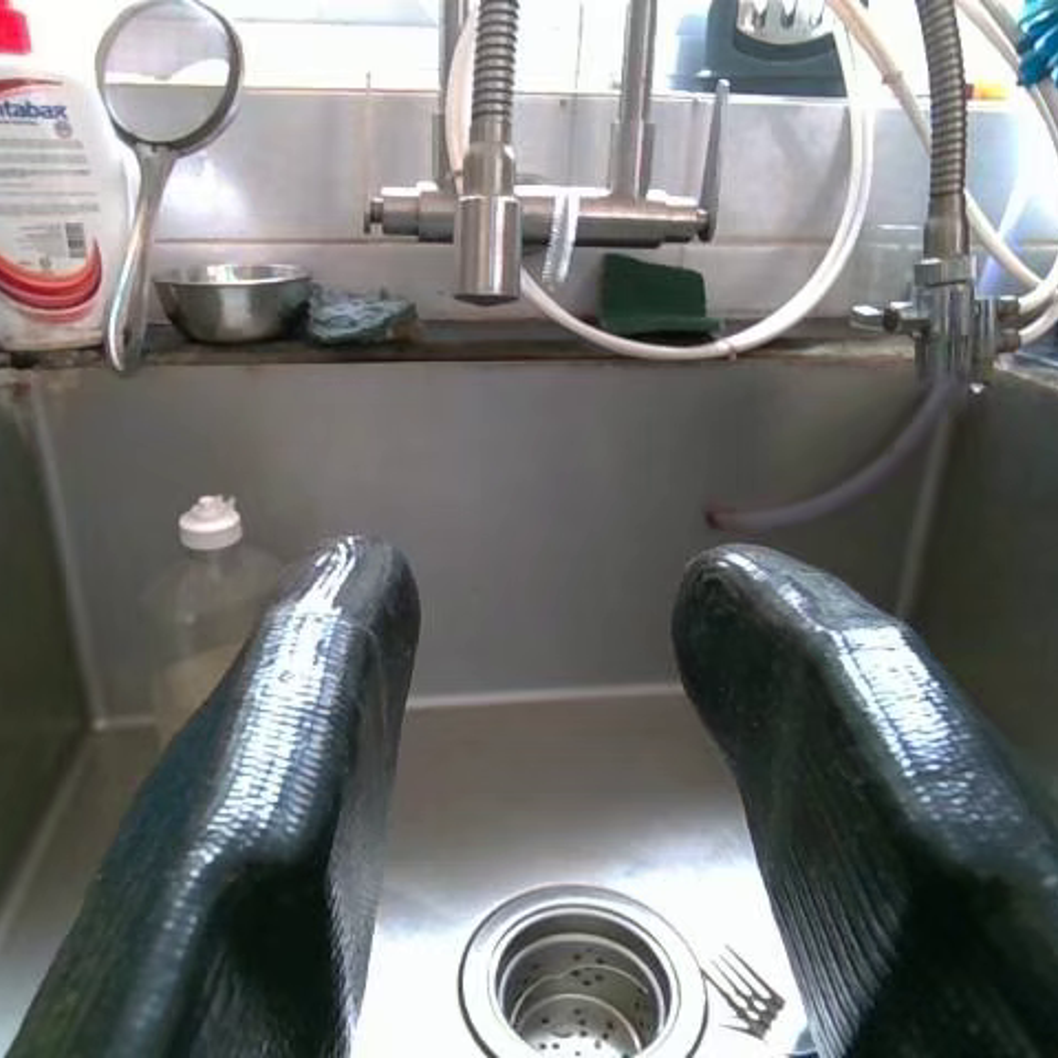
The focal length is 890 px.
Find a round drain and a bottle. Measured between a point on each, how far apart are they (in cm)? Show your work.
Round drain: at (574, 970), depth: about 40.0 cm
Bottle: at (20, 170), depth: about 41.6 cm
Offset across the image: about 45.0 cm
Depth offset = 41.6 - 40.0 = 1.6 cm
Total distance = sqrt(offset across the image^2 + depth offset^2) = sqrt(45.0^2 + 1.6^2) = 45.0 cm
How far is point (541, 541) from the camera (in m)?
0.52
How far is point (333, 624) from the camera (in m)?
0.07
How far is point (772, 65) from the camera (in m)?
0.53
